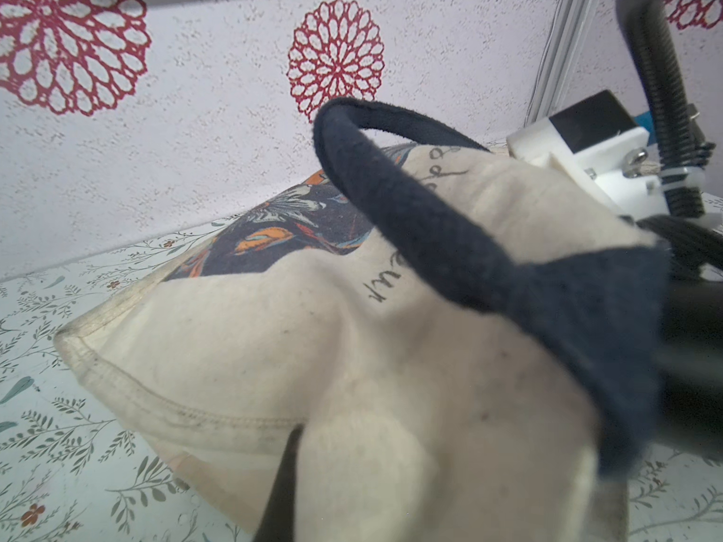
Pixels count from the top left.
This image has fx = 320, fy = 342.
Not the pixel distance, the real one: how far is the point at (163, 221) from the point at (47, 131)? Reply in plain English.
0.178 m

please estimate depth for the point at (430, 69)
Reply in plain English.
It's roughly 0.555 m from the lens.

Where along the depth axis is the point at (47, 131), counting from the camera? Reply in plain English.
About 0.369 m from the camera.

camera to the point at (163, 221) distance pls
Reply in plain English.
Its depth is about 0.495 m.

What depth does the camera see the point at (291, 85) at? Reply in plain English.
0.473 m.

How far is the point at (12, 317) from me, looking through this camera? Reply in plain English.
It's roughly 0.349 m from the lens.

